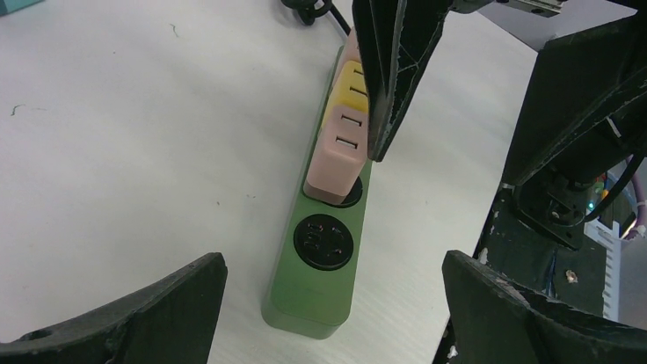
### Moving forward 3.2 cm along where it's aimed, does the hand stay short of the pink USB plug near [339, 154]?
Yep

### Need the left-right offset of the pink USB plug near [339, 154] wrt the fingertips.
0.3 cm to the right

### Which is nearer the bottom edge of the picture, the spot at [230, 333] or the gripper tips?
The spot at [230, 333]

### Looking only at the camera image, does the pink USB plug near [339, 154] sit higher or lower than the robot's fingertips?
Higher

